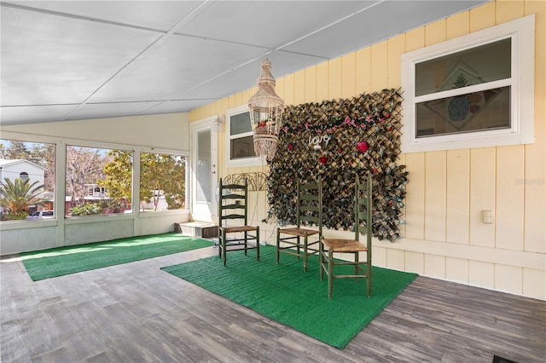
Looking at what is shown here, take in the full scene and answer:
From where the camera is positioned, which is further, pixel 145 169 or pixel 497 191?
pixel 145 169

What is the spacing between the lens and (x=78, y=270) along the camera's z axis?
12.1 feet

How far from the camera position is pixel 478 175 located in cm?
305

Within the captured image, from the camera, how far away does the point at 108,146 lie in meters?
5.71

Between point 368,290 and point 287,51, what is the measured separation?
10.4 feet

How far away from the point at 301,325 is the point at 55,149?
17.7 ft

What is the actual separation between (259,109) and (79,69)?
1953 mm

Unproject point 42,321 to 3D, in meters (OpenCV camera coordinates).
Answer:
(-1.93, 1.17, 2.32)

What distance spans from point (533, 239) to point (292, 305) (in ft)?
8.11

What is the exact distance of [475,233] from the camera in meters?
3.06

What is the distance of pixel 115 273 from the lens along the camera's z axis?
3.57m

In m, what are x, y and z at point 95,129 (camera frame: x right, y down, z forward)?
(-3.55, -1.05, 5.55)

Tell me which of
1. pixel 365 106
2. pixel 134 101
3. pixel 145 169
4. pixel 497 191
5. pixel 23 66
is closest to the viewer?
pixel 23 66

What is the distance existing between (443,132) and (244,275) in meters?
2.94

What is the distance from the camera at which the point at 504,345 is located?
1.95m

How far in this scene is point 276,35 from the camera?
3.26 m

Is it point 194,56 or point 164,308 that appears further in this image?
point 194,56

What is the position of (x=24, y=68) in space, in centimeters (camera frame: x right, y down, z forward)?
(-223, -101, 249)

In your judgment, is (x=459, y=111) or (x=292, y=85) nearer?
(x=459, y=111)

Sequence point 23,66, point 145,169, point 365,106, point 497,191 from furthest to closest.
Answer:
1. point 145,169
2. point 365,106
3. point 497,191
4. point 23,66

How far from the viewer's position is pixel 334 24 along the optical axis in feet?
10.4

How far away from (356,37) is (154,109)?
13.9 ft

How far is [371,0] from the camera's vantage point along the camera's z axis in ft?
8.99
